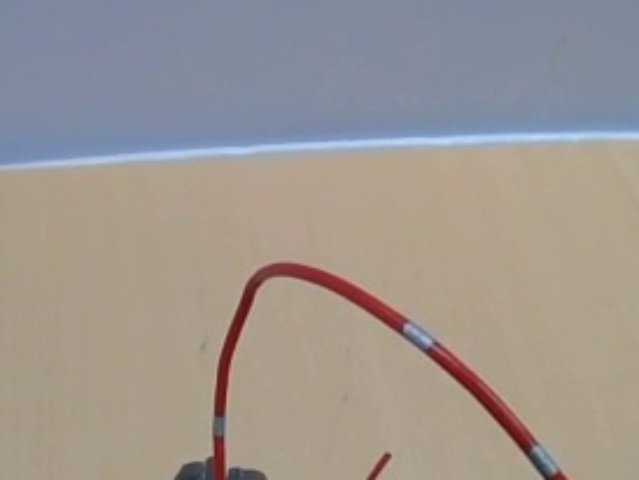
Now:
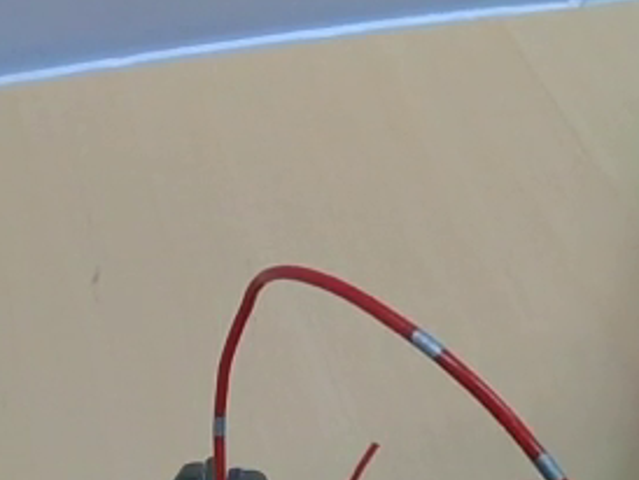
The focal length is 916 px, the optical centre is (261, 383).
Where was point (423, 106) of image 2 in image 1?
[523, 218]
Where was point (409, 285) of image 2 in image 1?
[497, 386]
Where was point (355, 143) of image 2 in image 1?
[456, 247]
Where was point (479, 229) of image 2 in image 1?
[569, 340]
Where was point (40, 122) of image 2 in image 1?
[165, 199]
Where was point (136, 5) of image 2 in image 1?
[264, 102]
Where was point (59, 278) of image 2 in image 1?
[169, 344]
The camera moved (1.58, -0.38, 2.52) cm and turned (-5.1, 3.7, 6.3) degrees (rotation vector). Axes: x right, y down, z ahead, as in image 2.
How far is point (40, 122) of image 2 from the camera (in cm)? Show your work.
Match in image 1: (165, 199)
Lens distortion: small
With the camera's turn undone = (165, 199) rotated by (5.1, -3.7, -6.3) degrees = (77, 126)
Shift in x = 77 - 40 = 37 px
Pixels from centre = 77 - 261 = -184 px
Depth = (focal length * move right - pixels from centre * move ahead) / shift = (916 * 1.58 - (-184) * 2.52) / 37 = (1447.28 - (-463.68)) / 37 = 1910.96 / 37 = 51.6 cm
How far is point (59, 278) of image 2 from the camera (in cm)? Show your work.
Match in image 1: (169, 344)
Lens distortion: small
With the camera's turn undone = (169, 344) rotated by (5.1, -3.7, -6.3) degrees = (100, 275)
Shift in x = 100 - 59 = 41 px
Pixels from centre = 100 - 261 = -161 px
Depth = (focal length * move right - pixels from centre * move ahead) / shift = (916 * 1.58 - (-161) * 2.52) / 41 = (1447.28 - (-405.72)) / 41 = 1853 / 41 = 45.2 cm
